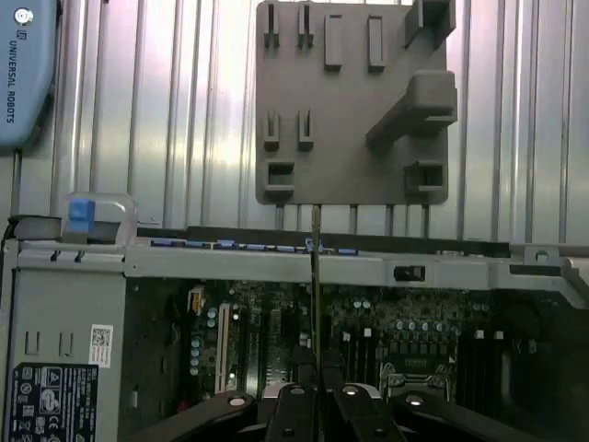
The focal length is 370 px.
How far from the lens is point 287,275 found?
0.720 ft

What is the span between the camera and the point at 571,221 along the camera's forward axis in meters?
0.40

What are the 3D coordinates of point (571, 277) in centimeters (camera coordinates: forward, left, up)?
(23.9, -18.5, -3.4)

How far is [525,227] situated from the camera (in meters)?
0.40

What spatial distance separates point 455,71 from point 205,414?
1.408ft

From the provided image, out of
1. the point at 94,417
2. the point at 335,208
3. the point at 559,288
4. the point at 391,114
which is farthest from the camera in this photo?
the point at 335,208

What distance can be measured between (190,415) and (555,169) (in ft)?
1.50

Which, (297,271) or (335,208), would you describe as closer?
(297,271)

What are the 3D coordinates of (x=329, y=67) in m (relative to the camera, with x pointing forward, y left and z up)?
(0.381, -0.038, 0.166)

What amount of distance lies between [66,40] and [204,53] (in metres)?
0.15

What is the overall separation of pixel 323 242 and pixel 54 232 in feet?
0.77

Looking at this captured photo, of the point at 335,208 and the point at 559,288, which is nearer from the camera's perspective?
the point at 559,288

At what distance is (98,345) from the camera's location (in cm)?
21.8

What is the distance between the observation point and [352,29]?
38.8cm

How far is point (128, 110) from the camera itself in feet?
1.26

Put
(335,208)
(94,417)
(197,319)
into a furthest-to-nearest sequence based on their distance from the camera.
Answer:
1. (335,208)
2. (197,319)
3. (94,417)

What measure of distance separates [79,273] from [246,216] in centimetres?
19.2

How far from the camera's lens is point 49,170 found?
0.38 metres

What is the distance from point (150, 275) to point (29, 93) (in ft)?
0.87

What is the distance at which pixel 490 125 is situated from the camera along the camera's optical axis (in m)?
0.40

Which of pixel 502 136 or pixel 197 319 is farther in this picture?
pixel 502 136

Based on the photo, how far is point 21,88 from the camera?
0.35 m

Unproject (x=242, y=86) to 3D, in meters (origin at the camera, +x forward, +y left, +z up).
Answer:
(0.391, 0.054, 0.151)
